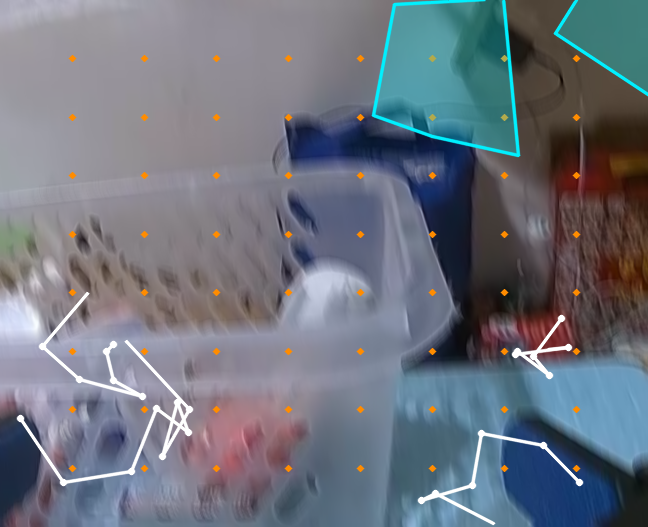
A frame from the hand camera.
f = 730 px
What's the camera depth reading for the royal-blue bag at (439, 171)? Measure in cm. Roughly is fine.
87
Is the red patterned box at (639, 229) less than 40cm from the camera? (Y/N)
N
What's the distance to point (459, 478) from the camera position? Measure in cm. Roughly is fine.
32
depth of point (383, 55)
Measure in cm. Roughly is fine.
95
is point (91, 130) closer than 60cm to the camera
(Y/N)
N
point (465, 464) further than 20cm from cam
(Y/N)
Y
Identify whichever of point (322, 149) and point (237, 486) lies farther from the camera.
point (322, 149)
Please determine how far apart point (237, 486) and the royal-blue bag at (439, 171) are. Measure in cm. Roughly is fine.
67
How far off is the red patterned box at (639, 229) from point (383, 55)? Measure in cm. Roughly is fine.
42
